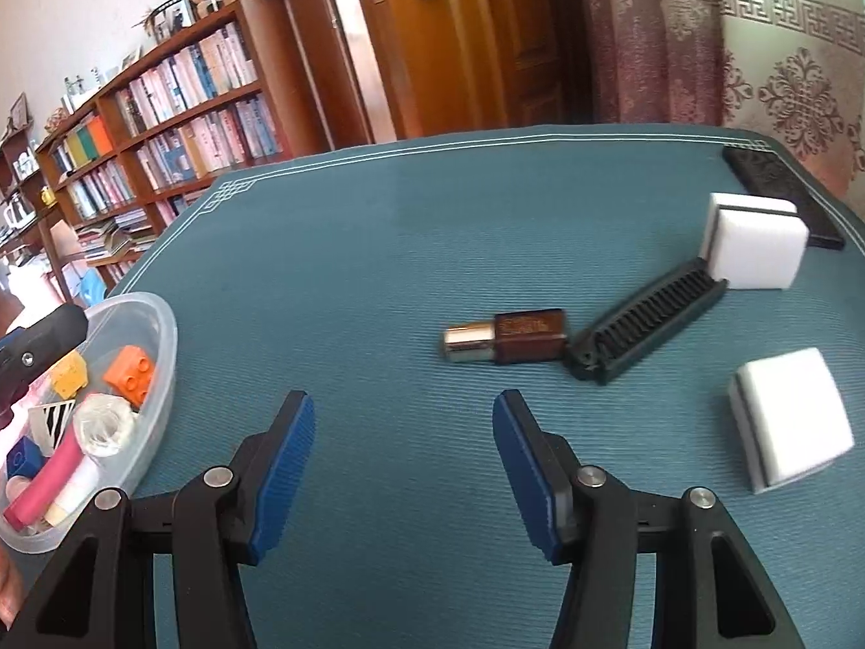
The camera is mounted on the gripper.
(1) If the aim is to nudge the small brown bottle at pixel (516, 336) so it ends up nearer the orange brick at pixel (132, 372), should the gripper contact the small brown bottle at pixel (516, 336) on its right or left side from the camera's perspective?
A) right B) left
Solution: A) right
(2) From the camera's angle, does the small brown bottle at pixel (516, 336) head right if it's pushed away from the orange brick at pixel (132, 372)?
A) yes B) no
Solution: A) yes
